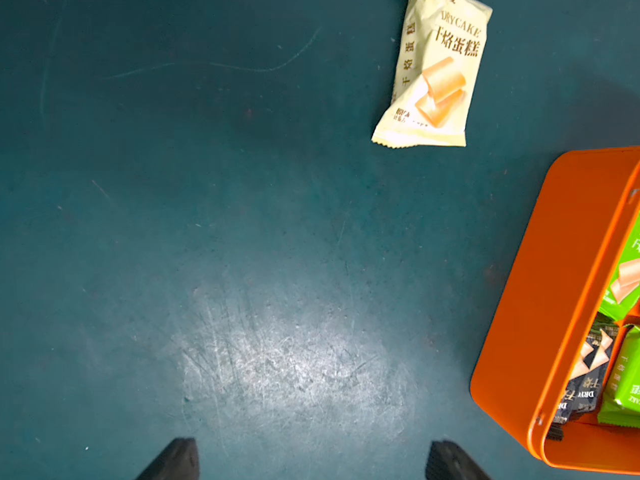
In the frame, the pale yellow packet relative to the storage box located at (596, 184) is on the left.
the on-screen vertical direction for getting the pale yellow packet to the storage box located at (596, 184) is down
